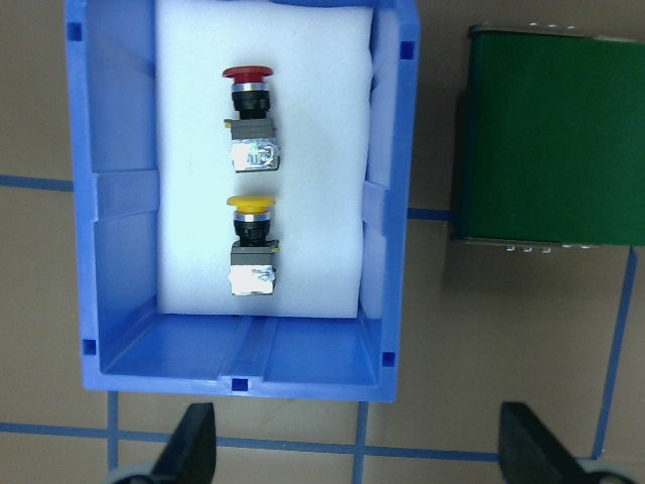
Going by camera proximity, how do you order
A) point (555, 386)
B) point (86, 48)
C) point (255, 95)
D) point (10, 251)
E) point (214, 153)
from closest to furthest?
point (86, 48) < point (255, 95) < point (214, 153) < point (10, 251) < point (555, 386)

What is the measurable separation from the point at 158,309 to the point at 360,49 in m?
0.272

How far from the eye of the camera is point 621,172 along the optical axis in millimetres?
357

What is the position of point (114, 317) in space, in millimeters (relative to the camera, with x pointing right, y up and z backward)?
(-143, -50, -318)

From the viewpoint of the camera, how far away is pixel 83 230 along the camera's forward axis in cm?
28.3

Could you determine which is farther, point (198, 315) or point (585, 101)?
point (198, 315)

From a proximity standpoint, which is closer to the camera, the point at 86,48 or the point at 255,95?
the point at 86,48

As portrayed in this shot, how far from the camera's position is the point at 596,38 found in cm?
34.0

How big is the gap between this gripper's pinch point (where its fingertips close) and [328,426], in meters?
0.323

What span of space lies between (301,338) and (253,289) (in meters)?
0.054

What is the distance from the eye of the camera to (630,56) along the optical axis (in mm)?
343

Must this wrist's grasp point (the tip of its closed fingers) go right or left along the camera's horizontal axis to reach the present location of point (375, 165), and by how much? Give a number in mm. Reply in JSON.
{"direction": "right", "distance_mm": 24}

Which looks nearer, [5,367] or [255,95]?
[255,95]

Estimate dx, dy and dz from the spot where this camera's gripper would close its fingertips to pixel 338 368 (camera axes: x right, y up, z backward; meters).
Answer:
(-0.003, -0.029, -0.164)

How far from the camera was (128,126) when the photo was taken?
328mm

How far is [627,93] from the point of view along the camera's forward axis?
0.348 m

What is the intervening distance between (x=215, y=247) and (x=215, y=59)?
15.2 centimetres

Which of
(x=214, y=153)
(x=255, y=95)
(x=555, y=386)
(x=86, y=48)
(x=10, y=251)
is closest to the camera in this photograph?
(x=86, y=48)

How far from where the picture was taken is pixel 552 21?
0.404 meters

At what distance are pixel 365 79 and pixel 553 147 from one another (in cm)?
15.4

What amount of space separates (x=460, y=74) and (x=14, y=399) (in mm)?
513

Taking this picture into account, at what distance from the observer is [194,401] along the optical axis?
45.3cm

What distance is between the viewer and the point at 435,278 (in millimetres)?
437

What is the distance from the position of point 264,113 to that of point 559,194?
9.19 inches

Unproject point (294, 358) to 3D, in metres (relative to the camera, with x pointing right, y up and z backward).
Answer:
(-0.022, -0.083, -0.338)

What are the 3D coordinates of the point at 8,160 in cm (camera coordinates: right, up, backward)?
(-27.9, 7.3, -41.1)

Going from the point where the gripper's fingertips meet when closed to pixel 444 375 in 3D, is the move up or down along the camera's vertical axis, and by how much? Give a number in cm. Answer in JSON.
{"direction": "down", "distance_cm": 7.0}
